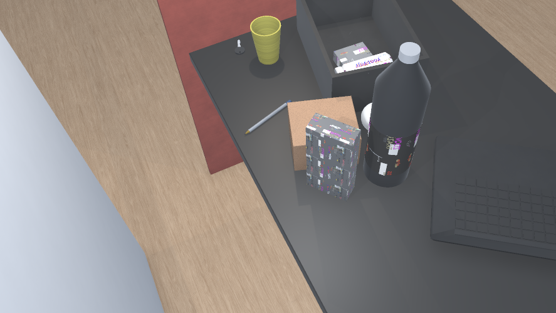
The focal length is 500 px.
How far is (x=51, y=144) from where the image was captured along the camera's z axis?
1016mm

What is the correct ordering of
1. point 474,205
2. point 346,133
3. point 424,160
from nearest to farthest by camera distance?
point 346,133
point 474,205
point 424,160

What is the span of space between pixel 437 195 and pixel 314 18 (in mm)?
542

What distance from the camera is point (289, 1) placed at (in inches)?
59.92

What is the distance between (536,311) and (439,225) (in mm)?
201

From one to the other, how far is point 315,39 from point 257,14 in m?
0.514

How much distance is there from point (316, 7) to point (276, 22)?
126 mm

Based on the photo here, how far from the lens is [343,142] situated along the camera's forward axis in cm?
80.5

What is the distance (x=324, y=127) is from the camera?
825mm

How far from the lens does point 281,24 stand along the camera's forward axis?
1.253 meters

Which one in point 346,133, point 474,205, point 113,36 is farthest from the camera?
point 113,36

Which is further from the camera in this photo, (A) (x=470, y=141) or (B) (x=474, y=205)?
(A) (x=470, y=141)

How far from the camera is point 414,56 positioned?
0.723 meters

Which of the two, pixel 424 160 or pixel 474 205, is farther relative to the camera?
pixel 424 160

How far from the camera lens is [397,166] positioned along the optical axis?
899 millimetres

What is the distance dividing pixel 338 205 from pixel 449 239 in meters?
0.213

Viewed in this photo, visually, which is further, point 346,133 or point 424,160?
point 424,160

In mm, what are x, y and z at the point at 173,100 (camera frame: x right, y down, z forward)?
(-473, -253, 2256)

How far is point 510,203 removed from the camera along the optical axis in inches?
35.65

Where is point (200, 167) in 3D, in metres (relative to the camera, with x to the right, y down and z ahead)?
(-0.315, 0.046, 2.029)

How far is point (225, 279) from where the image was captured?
1742mm

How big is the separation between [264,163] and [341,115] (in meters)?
0.182

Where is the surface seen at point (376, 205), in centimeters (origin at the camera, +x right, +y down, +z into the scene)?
(18.5, 9.2, 93.5)
